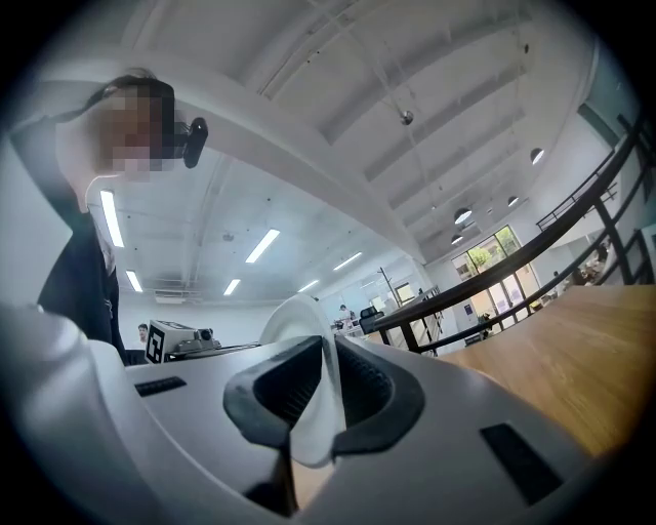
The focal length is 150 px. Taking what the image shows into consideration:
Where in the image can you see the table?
(554,358)

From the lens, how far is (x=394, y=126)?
221.9 centimetres

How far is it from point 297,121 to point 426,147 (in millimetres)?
2904

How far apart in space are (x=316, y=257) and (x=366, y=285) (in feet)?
7.703

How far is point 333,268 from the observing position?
643.8 cm

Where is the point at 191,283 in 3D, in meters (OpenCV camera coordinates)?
(-4.612, 0.699, 4.446)

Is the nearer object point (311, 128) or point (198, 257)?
point (311, 128)

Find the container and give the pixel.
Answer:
(294, 321)

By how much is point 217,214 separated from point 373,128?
3470 millimetres

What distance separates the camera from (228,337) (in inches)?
199.06

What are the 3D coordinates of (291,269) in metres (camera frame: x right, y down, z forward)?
(-1.237, 0.222, 5.963)

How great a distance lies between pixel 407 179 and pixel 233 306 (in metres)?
7.434

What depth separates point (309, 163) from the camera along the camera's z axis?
3.701 ft

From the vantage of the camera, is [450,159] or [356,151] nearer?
[356,151]

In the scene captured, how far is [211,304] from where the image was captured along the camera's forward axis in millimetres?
5154

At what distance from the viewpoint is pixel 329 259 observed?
244.92 inches

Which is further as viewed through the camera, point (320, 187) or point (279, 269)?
point (279, 269)

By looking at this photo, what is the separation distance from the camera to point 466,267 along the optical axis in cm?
542.3

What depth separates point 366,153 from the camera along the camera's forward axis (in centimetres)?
269.5
